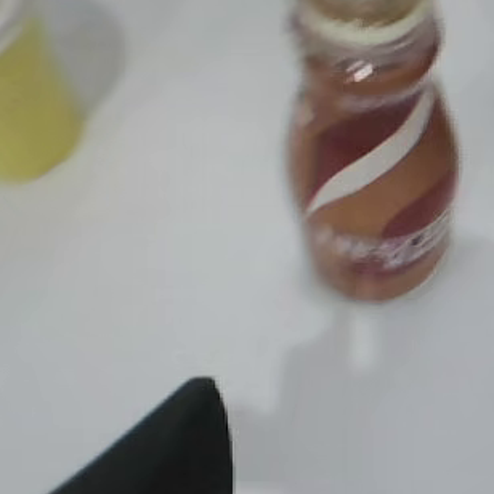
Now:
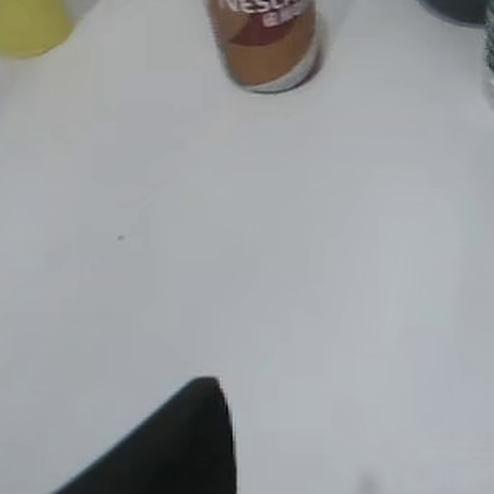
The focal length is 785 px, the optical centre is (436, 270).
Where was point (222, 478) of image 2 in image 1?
on the gripper
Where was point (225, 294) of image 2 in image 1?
out of view
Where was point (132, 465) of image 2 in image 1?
on the gripper
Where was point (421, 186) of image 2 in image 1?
out of view
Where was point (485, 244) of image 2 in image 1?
out of view
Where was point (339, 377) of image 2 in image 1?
out of view
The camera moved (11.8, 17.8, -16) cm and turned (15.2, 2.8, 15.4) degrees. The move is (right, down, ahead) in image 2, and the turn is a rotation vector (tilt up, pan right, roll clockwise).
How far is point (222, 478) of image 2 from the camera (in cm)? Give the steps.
Same point in image 1: it moves with the camera, so can't triangulate
Depth by eye ≈ 11.4 cm
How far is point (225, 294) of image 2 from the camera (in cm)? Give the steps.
Same point in image 1: out of view, so can't triangulate
Depth by eye ≈ 33.6 cm
